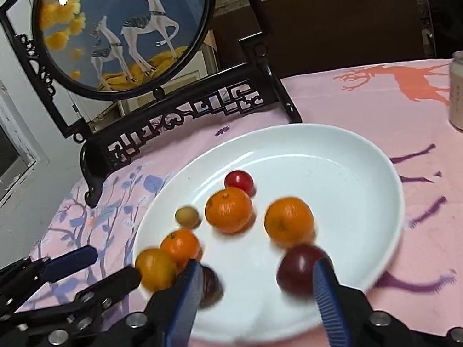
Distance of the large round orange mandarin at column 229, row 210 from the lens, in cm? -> Around 25.5 centimeters.
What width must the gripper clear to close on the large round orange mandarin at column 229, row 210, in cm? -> My estimate is 4.3 centimeters.
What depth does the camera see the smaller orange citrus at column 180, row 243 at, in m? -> About 0.244 meters.
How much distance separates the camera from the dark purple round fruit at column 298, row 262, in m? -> That's 0.183 meters.
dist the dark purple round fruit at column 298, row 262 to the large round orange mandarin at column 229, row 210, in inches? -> ~3.7 inches
